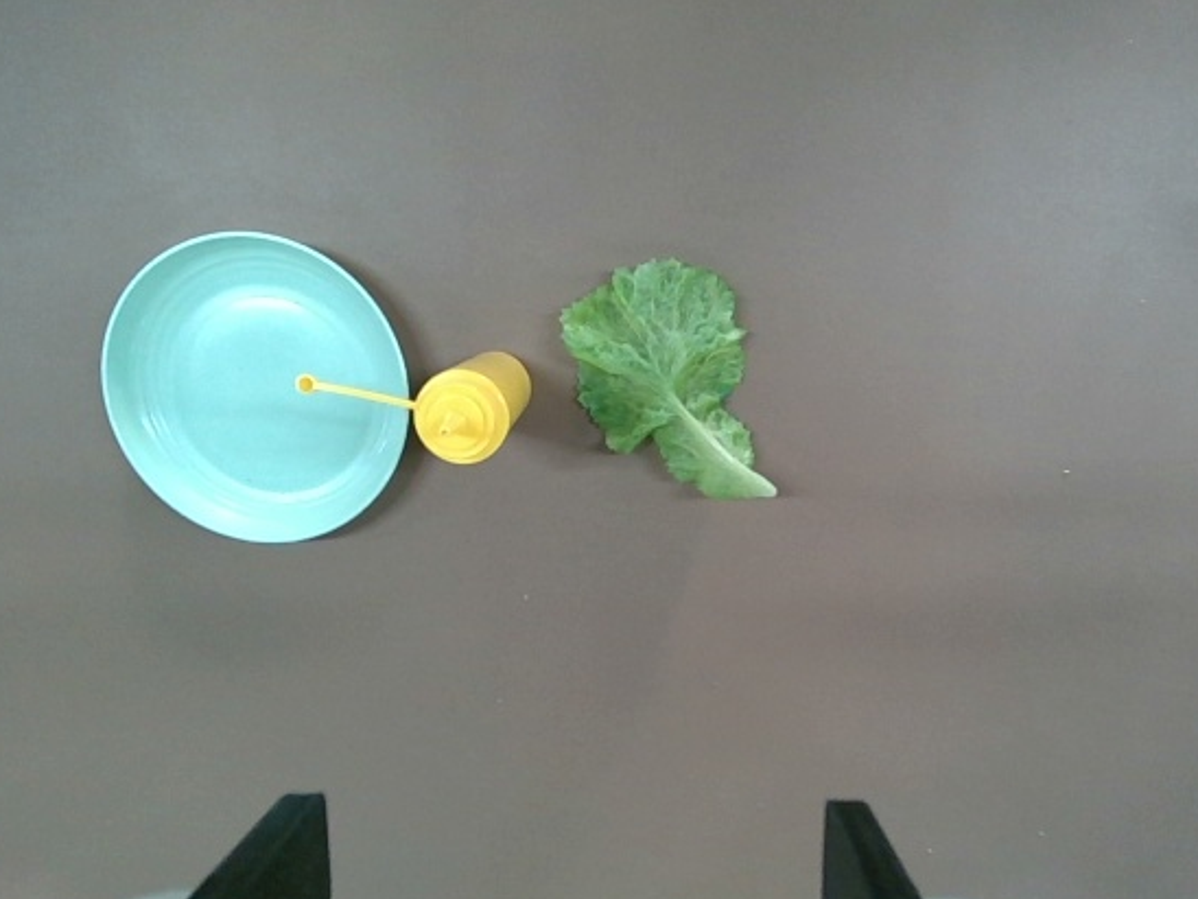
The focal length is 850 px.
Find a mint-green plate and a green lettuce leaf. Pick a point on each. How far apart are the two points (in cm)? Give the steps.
Mint-green plate: at (239, 388), depth: about 55.9 cm
Green lettuce leaf: at (661, 379), depth: about 53.8 cm
Gap in the image plane: about 28.0 cm
Depth gap = 55.9 - 53.8 = 2.1 cm
Total distance = sqrt(gap in the image plane^2 + depth gap^2) = sqrt(28.0^2 + 2.1^2) = 28.1 cm
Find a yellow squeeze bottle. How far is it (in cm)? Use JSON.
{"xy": [468, 405], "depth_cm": 41.4}
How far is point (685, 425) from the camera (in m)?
0.544
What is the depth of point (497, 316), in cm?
55.2
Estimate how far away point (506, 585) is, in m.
0.597
